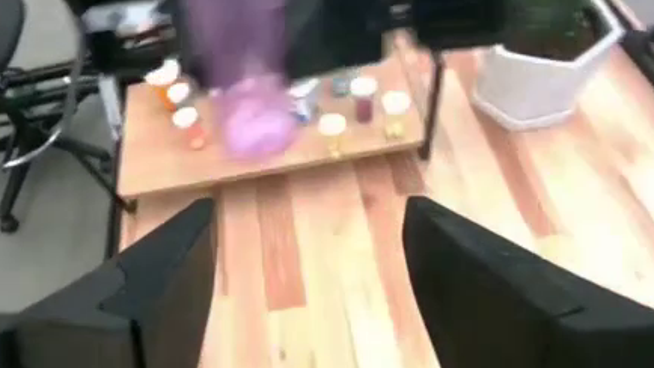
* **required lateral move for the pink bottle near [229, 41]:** Left.
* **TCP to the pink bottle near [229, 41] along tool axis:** 3.7 centimetres.
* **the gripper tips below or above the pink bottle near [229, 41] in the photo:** Below.
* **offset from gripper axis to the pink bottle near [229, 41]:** Left 2.1 centimetres; up 3.3 centimetres.
